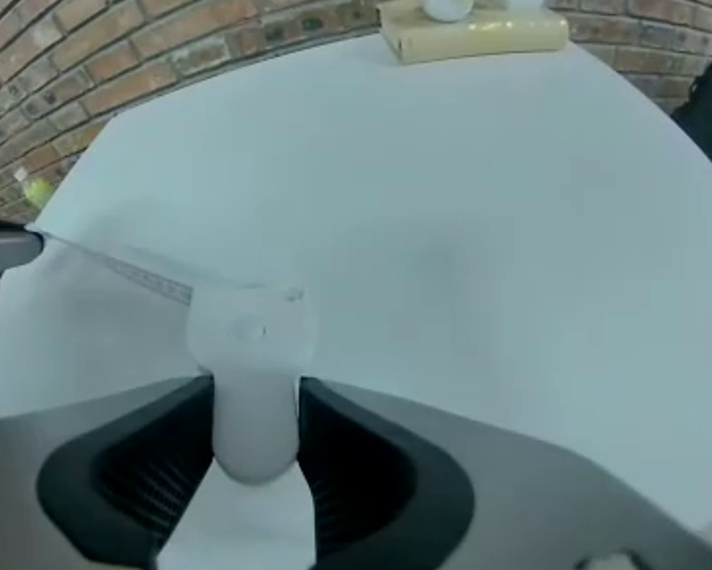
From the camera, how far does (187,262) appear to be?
0.664 ft

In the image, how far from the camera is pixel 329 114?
0.902ft

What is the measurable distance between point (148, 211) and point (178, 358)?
0.549 ft

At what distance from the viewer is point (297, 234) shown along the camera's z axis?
20.5cm

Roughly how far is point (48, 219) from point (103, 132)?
229 millimetres

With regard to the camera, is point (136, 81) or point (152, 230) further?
point (136, 81)

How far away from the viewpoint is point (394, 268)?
186 millimetres

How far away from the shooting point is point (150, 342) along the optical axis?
6.70 inches

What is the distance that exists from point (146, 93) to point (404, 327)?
0.59 meters

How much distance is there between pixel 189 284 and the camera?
0.19m

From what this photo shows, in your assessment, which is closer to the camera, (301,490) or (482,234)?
(301,490)

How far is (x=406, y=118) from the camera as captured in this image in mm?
258

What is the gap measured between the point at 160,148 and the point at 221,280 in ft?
0.82

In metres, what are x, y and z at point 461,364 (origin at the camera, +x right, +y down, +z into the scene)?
(0.054, 0.040, 0.156)

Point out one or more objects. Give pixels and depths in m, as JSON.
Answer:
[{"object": "white tape measure", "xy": [246, 329], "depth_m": 0.113}]

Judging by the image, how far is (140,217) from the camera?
0.23 m

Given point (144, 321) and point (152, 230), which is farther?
point (152, 230)

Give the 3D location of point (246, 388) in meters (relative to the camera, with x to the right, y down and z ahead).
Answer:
(-0.039, 0.040, 0.105)
